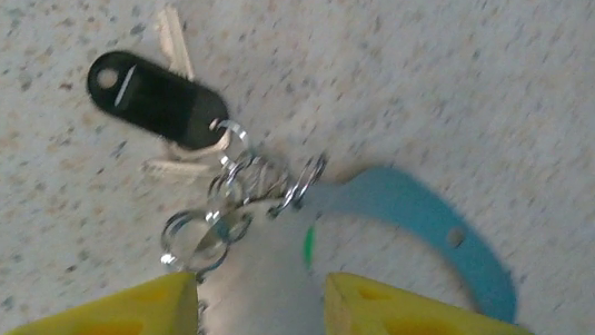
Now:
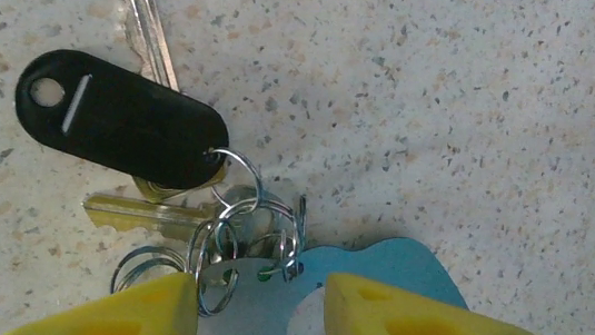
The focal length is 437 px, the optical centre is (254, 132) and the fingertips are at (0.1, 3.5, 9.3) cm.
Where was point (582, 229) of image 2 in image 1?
[582, 159]
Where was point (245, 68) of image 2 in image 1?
[266, 66]
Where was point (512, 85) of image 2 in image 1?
[479, 46]
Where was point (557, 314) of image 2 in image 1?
[581, 237]
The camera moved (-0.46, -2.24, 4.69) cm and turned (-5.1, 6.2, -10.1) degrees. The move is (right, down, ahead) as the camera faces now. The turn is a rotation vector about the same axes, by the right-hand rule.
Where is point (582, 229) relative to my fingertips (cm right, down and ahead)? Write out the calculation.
Same point in image 1: (582, 159)
Lens distortion: small
Corrected for the turn = (582, 159) rotated by (5.1, -6.2, 10.1) degrees = (506, 169)
Shift in x = 506 - 582 = -76 px
Pixels from centre = 506 - 254 = 252 px
Depth = (focal length × move right - pixels from centre × move ahead) / shift = (437 × (-0.46) - 252 × 4.69) / (-76) = (-201.02 - 1181.88) / (-76) = -1382.9 / (-76) = 18.2 cm
Right of the camera ≈ 13.9 cm
Down from the camera ≈ 4.1 cm
From the fingertips = (right, down, depth) - fingertips = (13.9, 4.1, 18.2) - (0.1, 3.5, 9.3) = (13.8, 0.6, 8.9) cm
Would closing now pinch that exact spot? no
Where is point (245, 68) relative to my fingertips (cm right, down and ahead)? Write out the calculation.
Same point in image 1: (266, 66)
Lens distortion: small
Corrected for the turn = (266, 66) rotated by (5.1, -6.2, 10.1) degrees = (234, 25)
Shift in y = 25 - 68 = -43 px
Pixels from centre = 25 - 132 = -107 px
Depth = (focal length × move down - pixels from centre × move ahead) / shift = (437 × (-2.24) - (-107) × 4.69) / (-43) = (-978.88 - (-501.83)) / (-43) = -477.05 / (-43) = 11.1 cm
Right of the camera = (x - centre x) × depth / focal length = (245 - 254) × 11.1 / 437 = -0.2 cm
Down from the camera = (y - centre y) × depth / focal length = (68 - 132) × 11.1 / 437 = -1.6 cm
From the fingertips = (right, down, depth) - fingertips = (-0.2, -1.6, 11.1) - (0.1, 3.5, 9.3) = (-0.3, -5.1, 1.8) cm
Would closing now pinch that exact spot? no
